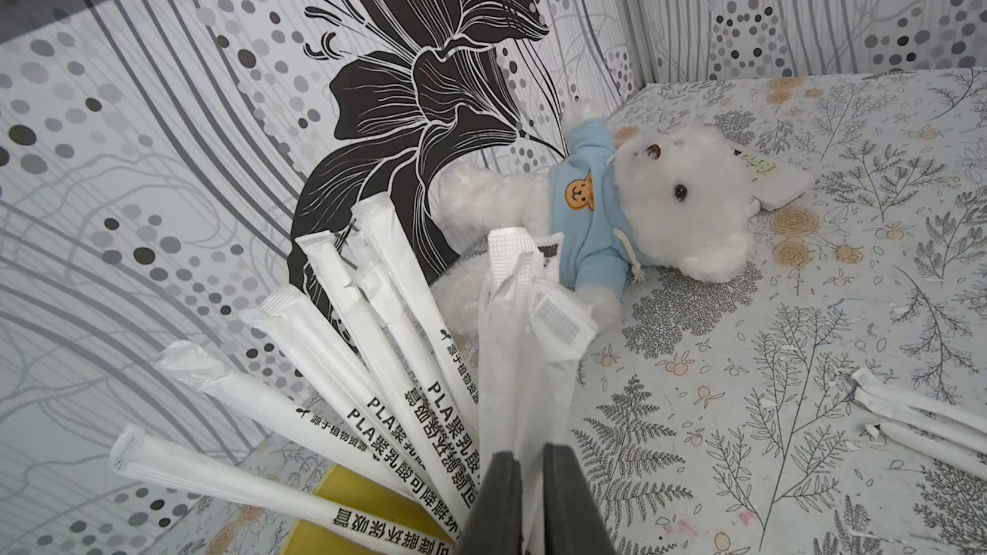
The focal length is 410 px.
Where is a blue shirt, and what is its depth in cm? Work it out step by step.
Position in the image: (585, 196)
Opposite edges: (573, 130), (600, 285)
Size in pixels = √((600 − 573)² + (285 − 130)²) = 157 px
Real size ≈ 15.4 cm
Depth = focal length × real size ÷ size in pixels = 410 × 15.4 ÷ 157 = 40.2 cm
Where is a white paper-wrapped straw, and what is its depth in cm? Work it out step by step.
Position in the image: (185, 361)
Opposite edges: (163, 349), (387, 467)
Size in pixels = √((387 − 163)² + (467 − 349)²) = 253 px
Real size ≈ 9.8 cm
Depth = focal length × real size ÷ size in pixels = 410 × 9.8 ÷ 253 = 15.9 cm
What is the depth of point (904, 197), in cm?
35.4
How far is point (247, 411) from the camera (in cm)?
16.6
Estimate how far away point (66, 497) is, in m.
0.380
